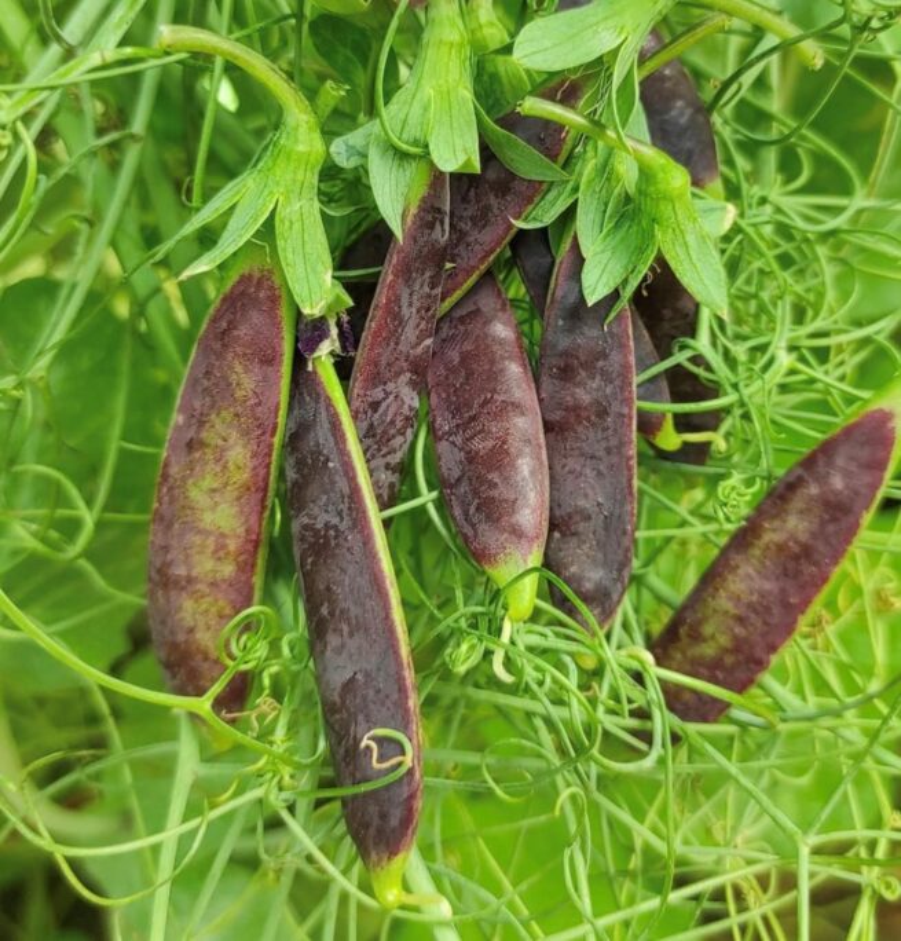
For the log: distance between the green stem at column 242, row 62 and the overlapping pea pod at column 355, row 621 in cm? Format: JSON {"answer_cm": 7.4}
For the log: distance between the narrow pea leaf at column 682, row 231 and the pod attached to stem at column 222, row 480 in cm? Format: JSON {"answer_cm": 7.0}
For the log: distance between the green leaf at column 304, row 245 and point column 251, row 189 in cm? Format: JSON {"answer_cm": 1.0}
For the log: distance between point column 198, row 650 and point column 449, row 191 in cm? Format: JSON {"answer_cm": 7.1}
How far is point column 251, row 189 from me, looking through this camera in cm? Format: JSON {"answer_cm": 20.7}
Report the depth value at the green stem at column 242, row 62. Use cm. Format: JSON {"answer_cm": 20.6}
In this picture, how far from the camera is the green leaf at column 304, row 245 in cm? Format: JSON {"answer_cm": 20.7}
Range to the pod attached to stem at column 222, row 480 in cm? Format: JSON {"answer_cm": 21.3}
